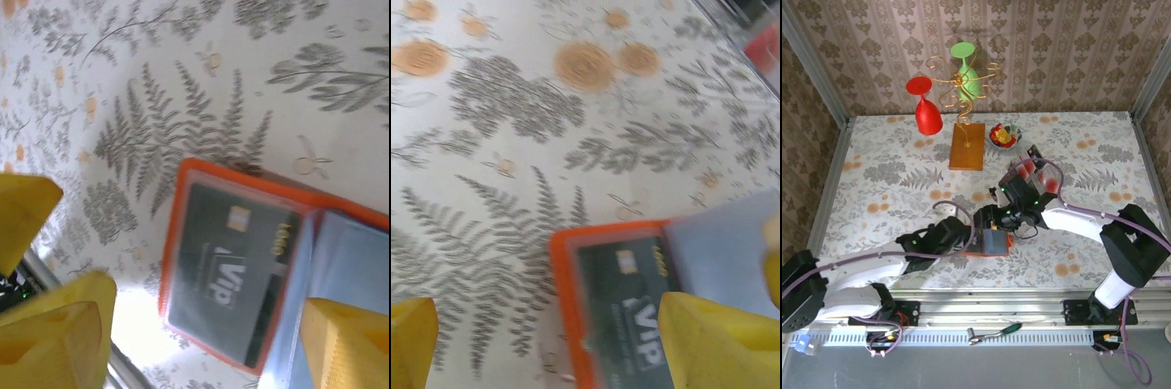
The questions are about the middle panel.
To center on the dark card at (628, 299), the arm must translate right.
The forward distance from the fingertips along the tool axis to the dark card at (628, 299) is 4.3 cm.
